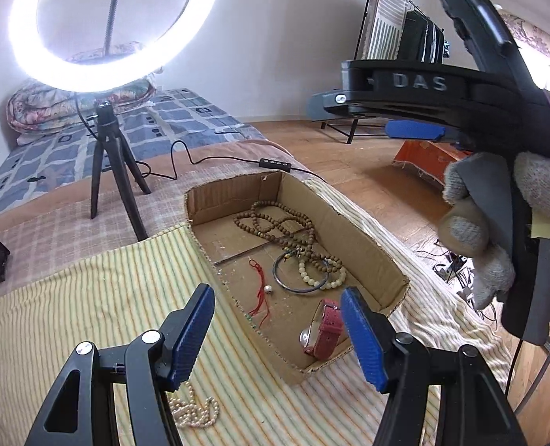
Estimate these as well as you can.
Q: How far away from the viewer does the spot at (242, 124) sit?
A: 0.782 m
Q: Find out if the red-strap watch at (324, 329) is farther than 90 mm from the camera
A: yep
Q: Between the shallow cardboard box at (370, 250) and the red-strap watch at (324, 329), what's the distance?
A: 0.133 m
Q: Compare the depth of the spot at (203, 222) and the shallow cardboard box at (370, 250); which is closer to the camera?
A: the shallow cardboard box at (370, 250)
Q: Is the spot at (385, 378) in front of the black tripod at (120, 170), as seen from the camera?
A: yep
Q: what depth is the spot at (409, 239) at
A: 0.945 m
